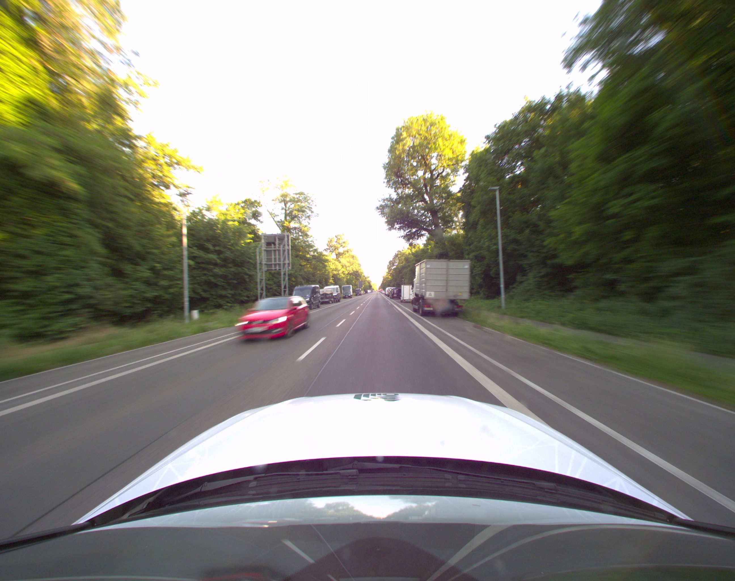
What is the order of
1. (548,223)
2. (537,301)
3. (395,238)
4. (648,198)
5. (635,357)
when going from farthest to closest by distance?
1. (395,238)
2. (548,223)
3. (537,301)
4. (648,198)
5. (635,357)

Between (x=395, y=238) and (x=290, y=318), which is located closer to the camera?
(x=290, y=318)

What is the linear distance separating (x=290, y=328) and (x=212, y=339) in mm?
3122

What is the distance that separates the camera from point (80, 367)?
685cm

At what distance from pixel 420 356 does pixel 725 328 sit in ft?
24.3

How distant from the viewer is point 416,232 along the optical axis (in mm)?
40371

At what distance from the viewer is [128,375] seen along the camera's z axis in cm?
565

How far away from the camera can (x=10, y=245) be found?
34.7 feet

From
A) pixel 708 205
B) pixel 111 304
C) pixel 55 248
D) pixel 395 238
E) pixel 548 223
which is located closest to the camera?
pixel 708 205

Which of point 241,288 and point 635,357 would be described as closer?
point 635,357

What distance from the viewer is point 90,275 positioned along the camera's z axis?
39.6 ft

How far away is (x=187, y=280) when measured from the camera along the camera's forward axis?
60.9 ft

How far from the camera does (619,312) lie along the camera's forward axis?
10.1 m

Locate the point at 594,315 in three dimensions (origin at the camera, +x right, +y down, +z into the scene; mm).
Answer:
(8614, 1017, 10697)

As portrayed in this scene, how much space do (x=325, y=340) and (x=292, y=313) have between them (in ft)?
7.15

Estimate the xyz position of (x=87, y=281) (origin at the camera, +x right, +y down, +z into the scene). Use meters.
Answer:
(-12.66, -0.34, 12.23)

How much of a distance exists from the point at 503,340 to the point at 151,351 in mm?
10925

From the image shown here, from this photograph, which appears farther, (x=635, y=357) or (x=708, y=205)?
(x=708, y=205)

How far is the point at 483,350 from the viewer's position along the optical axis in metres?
6.97

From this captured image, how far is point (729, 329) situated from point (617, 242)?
7207 millimetres

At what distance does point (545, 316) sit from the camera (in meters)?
13.7

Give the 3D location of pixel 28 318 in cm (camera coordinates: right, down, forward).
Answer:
(-1349, 116, 1078)

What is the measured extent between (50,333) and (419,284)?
1705 centimetres
